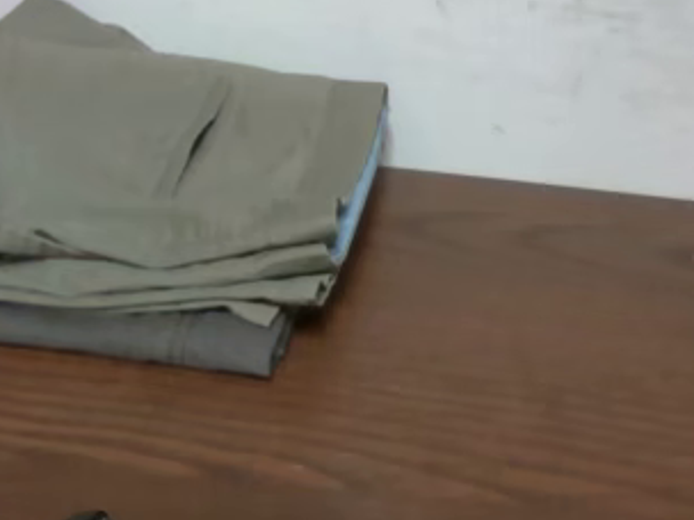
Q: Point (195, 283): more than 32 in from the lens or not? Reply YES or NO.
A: NO
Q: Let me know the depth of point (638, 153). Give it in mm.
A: 563
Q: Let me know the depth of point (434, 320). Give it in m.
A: 0.428
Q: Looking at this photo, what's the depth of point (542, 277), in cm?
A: 47.2
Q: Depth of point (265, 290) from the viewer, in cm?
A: 38.1
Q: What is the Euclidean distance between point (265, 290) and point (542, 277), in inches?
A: 7.5
